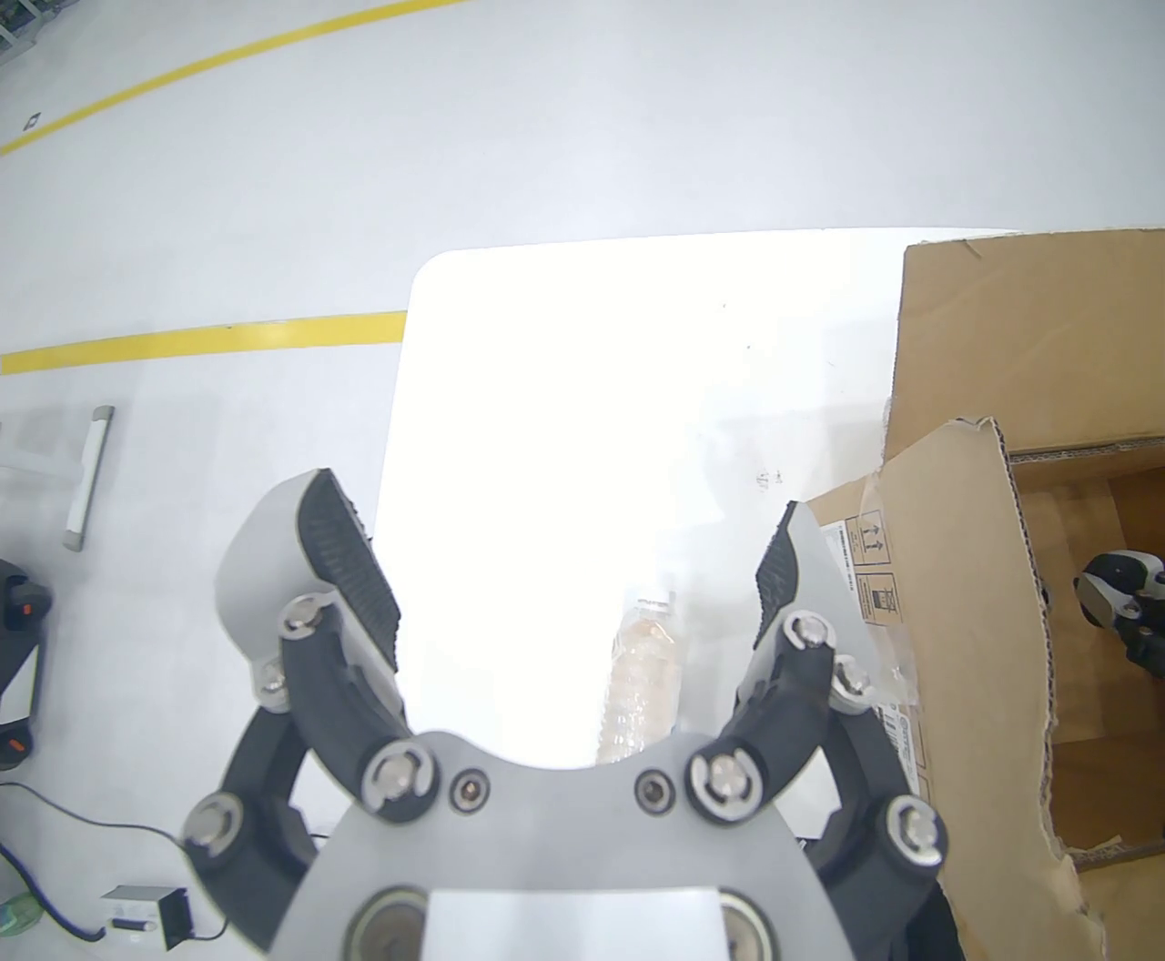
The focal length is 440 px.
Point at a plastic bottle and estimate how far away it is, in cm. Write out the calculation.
Location: (641, 709)
Edges: (611, 671), (679, 681)
Size in the image = sqrt((679 - 611)^2 + (681 - 671)^2) = 69 px
True size ≈ 6.1 cm
Distance = focal length * true size / size in the image = 440 * 6.1 / 69 = 38.9 cm
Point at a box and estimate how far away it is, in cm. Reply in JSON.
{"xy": [1025, 431], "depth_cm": 23.8}
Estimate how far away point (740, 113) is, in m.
1.25
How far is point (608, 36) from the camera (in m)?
1.40
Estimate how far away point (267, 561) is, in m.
0.09
